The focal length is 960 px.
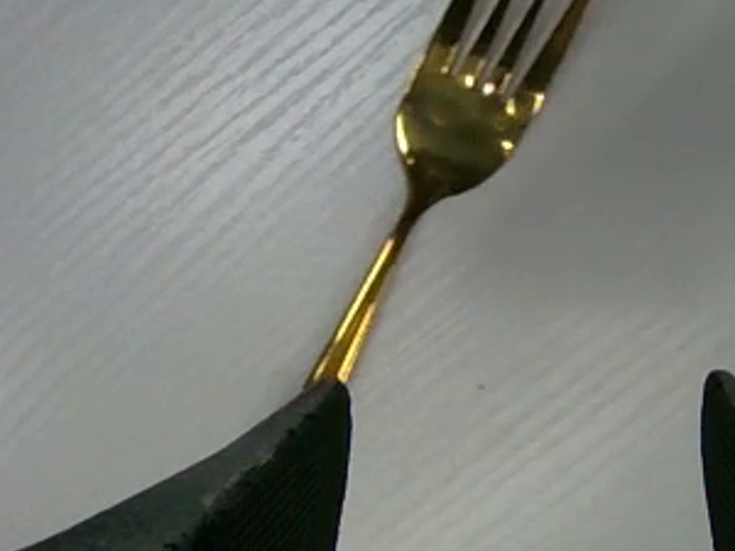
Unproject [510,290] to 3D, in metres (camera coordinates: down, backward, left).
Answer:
(0.003, -0.196, -0.030)

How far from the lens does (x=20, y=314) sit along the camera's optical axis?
8.48 inches

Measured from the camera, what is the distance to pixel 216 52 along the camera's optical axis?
0.630 feet

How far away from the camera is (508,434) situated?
0.675 feet

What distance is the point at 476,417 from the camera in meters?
0.206

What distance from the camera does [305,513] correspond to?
0.401ft

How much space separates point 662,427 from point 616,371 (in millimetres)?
17

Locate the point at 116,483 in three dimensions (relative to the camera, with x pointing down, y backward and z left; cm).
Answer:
(4.6, -22.4, 5.4)

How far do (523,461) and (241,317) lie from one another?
0.068 metres

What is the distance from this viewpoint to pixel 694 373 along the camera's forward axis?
195mm

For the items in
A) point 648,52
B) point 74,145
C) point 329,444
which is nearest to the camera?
point 329,444

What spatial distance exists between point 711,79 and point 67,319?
14.1 centimetres

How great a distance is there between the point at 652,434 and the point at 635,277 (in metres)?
0.036

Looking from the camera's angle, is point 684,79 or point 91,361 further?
point 91,361

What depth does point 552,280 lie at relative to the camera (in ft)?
0.636

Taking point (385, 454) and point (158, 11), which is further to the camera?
point (385, 454)

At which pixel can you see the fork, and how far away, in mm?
[469,118], 187 mm

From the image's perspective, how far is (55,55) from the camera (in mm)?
197
